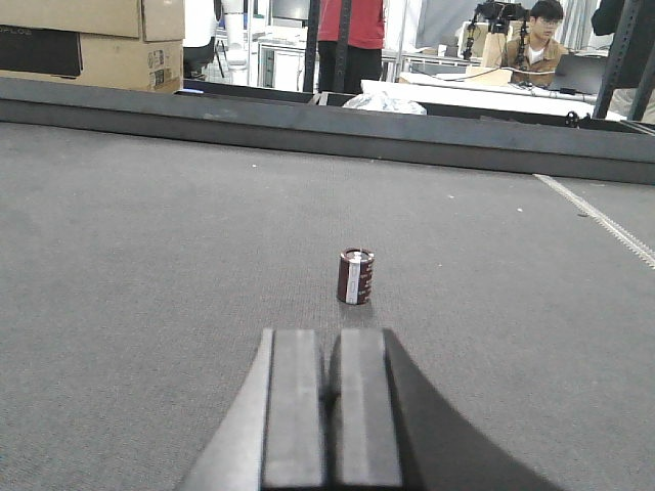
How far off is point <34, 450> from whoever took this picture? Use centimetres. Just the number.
27.3
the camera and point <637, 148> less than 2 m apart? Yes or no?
yes
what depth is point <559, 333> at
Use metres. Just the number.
0.427
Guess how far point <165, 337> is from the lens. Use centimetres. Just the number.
37.4
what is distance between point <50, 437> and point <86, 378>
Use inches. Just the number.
2.0
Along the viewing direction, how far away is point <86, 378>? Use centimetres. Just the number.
32.8
